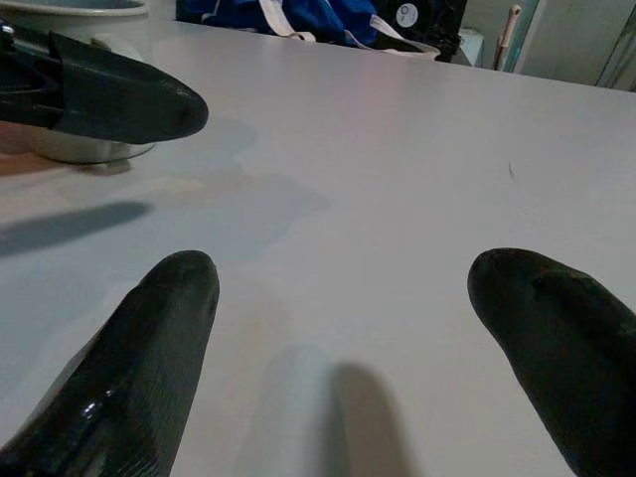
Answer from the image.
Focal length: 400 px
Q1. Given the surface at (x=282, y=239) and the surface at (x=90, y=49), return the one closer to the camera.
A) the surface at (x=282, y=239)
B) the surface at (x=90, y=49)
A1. B

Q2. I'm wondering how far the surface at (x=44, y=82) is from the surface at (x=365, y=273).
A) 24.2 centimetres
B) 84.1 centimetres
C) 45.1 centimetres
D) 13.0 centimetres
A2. D

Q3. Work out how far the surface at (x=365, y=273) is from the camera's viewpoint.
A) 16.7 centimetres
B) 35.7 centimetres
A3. A

